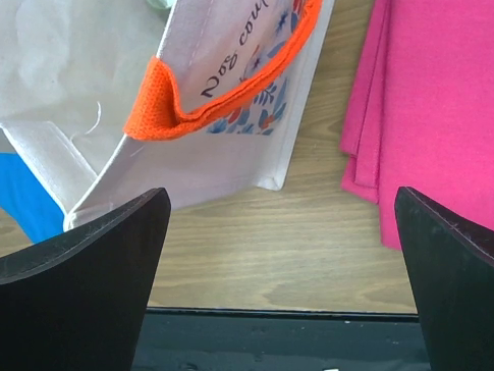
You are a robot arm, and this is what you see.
**Question:** which object is farther from the fingertips, the pink cloth @ column 489, row 87 or the orange handle @ column 156, row 118? just the name please.
**Answer:** The pink cloth.

**Question:** Which way must the pink cloth @ column 489, row 87 move to reach the bag @ column 199, row 123, left or right?
**Answer:** Left.

**Question:** When the pink cloth @ column 489, row 87 is moved over to the bag @ column 199, row 123, does it end up farther from the camera or closer to it?
**Answer:** Closer.

